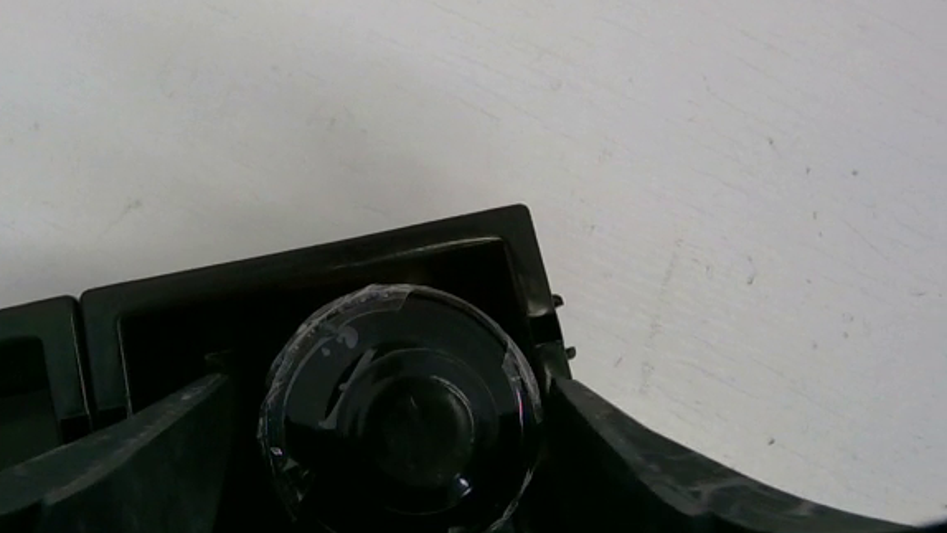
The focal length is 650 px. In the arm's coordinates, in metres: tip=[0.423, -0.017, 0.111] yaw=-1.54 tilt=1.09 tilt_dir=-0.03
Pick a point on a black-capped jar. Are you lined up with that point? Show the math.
Black-capped jar: at (401, 423)
Going straight down, the gripper lands at: (388, 392)
Gap right in the image ≈ 0.002 m
Gap up in the image ≈ -0.008 m
Image right, in the arm's axes = (cos(yaw), sin(yaw)) = (cos(-1.54), sin(-1.54)) = (0.031, -1.000)
Image up, in the arm's axes = (-sin(yaw), cos(yaw)) = (1.000, 0.031)
Move = gap right × image right + gap up × image up = 0.002 × (0.031, -1.000) + (-0.008) × (1.000, 0.031) = (-0.008, -0.002) m
Goal = tip + move = (0.423, -0.017) + (-0.008, -0.002) = (0.415, -0.019) m
Length of the move = √((-0.008)² + (-0.002)²) = 0.008 m
Lined up (within 0.02 m)? 0.008 < 0.02, so yes
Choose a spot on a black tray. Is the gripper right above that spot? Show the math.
Black tray: at (309, 256)
Going straight down, the gripper lands at: (388, 392)
Gap right in the image ≈ -0.020 m
Gap up in the image ≈ 0.037 m
Image right, in the arm's axes = (cos(yaw), sin(yaw)) = (cos(-1.54), sin(-1.54)) = (0.031, -1.000)
Image up, in the arm's axes = (-sin(yaw), cos(yaw)) = (1.000, 0.031)
Move = gap right × image right + gap up × image up = -0.020 × (0.031, -1.000) + 0.037 × (1.000, 0.031) = (0.036, 0.021) m
Goal = tip + move = (0.423, -0.017) + (0.036, 0.021) = (0.459, 0.004) m
Length of the move = √(0.036² + 0.021²) = 0.042 m
Lined up (within 0.02 m)? 0.042 ≥ 0.02, so no
